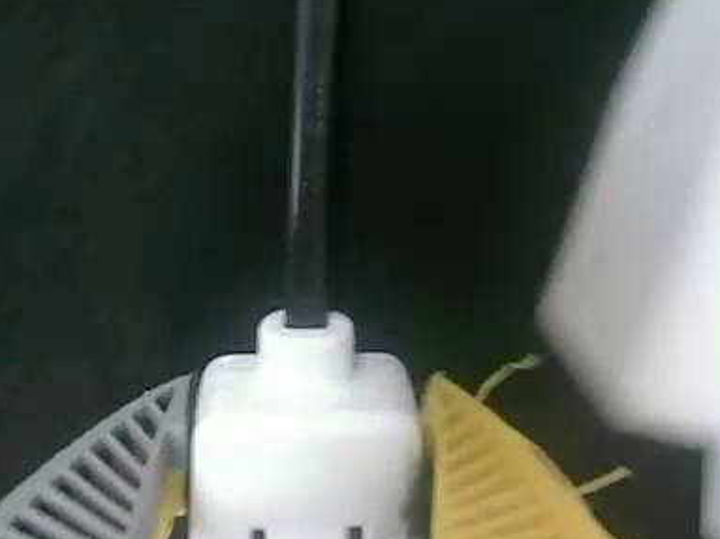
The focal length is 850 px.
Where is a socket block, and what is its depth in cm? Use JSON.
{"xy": [303, 536], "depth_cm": 11.1}
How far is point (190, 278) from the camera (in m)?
0.117
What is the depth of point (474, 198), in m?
0.112
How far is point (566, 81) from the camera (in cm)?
10.5
